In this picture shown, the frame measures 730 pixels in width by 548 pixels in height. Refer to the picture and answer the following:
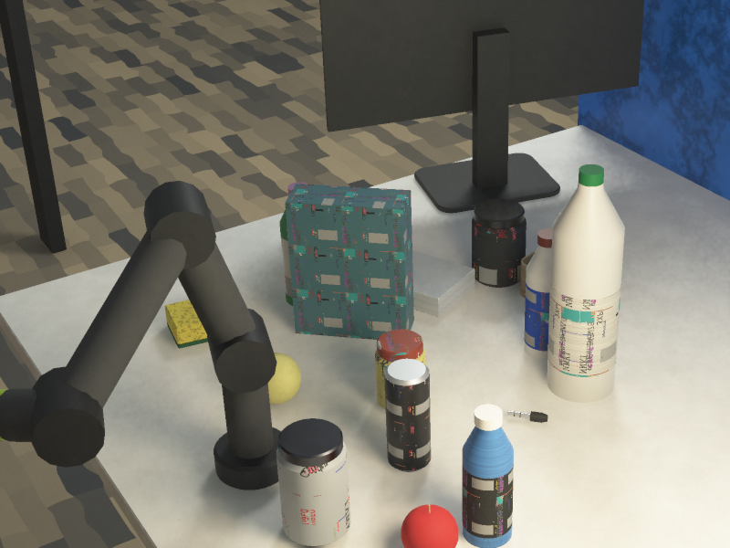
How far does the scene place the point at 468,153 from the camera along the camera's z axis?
12.598 ft

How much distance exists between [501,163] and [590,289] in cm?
63.8

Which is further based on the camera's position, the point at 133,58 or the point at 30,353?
the point at 133,58

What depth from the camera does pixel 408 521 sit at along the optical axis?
1.404 metres

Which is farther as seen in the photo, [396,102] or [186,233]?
[396,102]

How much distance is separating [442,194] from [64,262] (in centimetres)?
149.3

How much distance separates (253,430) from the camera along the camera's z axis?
1517 millimetres

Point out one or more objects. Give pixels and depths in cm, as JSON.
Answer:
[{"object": "jar", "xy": [498, 242], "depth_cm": 188.2}, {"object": "can", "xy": [408, 415], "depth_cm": 151.0}]

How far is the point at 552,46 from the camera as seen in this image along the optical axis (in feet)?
7.002

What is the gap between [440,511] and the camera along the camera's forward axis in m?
1.405

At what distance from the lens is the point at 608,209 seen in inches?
61.25

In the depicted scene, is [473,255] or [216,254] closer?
[216,254]

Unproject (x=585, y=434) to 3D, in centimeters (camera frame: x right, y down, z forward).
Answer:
(27.5, 20.0, 160.8)

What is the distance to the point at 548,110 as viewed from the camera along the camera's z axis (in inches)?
161.53

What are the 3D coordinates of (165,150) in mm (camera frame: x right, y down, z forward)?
(-611, -379, 3952)

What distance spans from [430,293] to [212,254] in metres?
0.527

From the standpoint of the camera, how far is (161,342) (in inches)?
72.17

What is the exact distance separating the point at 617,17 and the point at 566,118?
1911 mm
